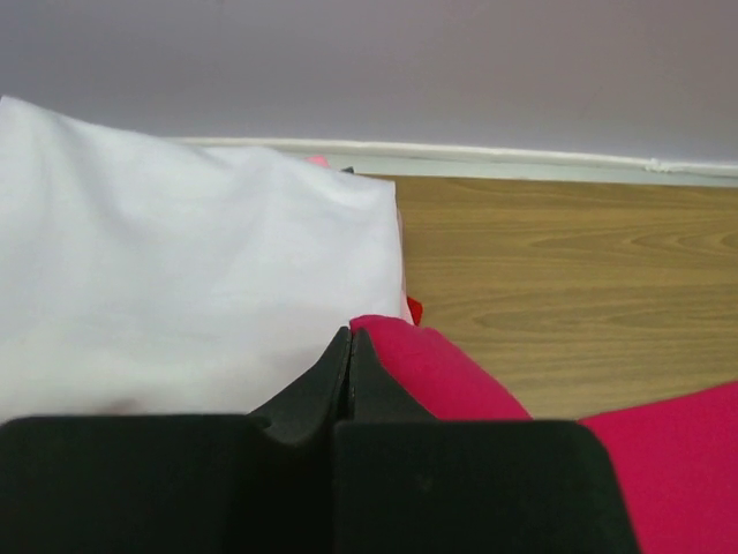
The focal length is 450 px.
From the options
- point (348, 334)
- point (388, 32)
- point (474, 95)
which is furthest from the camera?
point (474, 95)

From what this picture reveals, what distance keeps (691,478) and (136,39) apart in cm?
50.1

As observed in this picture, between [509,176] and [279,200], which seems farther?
[509,176]

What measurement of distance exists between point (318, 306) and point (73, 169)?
0.161 meters

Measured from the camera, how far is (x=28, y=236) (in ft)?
0.726

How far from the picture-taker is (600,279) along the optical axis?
38.4 cm

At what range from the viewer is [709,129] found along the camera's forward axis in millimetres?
426

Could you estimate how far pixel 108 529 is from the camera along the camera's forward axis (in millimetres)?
29

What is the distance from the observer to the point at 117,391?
178 millimetres

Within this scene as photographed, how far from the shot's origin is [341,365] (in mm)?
109

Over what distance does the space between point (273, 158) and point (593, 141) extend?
0.323 metres

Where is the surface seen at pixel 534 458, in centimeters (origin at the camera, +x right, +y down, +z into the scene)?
(1.1, 1.2, 3.1)

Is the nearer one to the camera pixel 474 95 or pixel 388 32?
pixel 388 32

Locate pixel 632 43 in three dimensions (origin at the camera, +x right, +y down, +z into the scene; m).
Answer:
(0.197, -0.181, 0.337)

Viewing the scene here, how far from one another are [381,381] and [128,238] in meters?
0.184

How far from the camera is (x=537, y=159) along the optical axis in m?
0.437

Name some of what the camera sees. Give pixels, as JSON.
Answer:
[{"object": "crimson cloth", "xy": [434, 369]}]

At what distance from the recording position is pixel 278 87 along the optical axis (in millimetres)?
363
